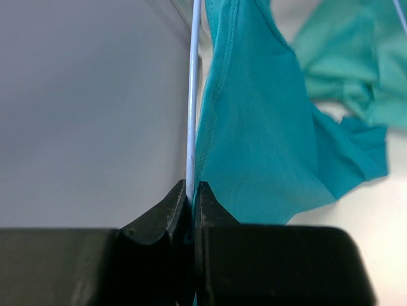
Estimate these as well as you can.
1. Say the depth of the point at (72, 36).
32.0cm.
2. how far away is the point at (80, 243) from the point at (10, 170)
29.4cm.
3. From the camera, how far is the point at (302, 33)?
50.0cm.
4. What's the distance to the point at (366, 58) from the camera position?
41.9cm.
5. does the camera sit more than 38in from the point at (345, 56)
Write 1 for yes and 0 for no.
0
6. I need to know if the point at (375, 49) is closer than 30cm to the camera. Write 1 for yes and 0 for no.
0
